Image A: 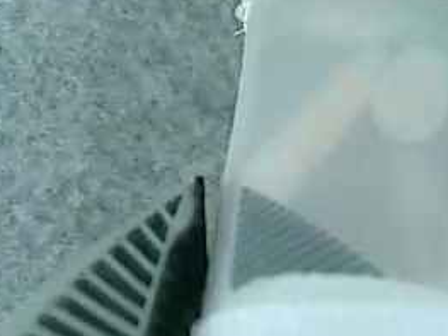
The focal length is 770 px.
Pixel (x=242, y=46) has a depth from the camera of 10.4 inches.
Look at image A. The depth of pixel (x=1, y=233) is 10.5 inches.
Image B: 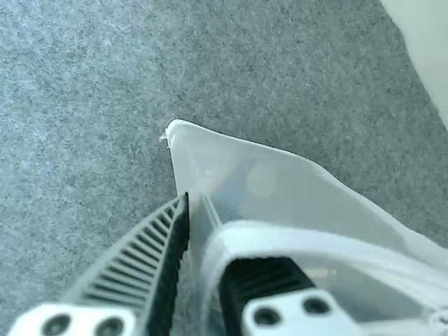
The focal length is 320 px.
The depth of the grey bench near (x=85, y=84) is 10.7 inches.
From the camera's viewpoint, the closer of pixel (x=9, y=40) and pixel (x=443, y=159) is pixel (x=9, y=40).
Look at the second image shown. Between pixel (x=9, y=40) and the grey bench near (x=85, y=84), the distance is 2.6 inches.
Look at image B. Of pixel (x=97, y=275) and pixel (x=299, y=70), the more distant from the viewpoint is pixel (x=299, y=70).
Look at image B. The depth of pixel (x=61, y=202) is 10.4 inches.
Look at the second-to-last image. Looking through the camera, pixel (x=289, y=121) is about 10.4 inches away.
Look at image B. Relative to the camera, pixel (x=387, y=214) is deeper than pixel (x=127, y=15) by 2.8 inches.
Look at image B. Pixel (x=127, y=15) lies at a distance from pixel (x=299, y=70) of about 6.8 inches.
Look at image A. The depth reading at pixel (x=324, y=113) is 10.4 inches.
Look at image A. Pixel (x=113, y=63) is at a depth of 10.3 inches.
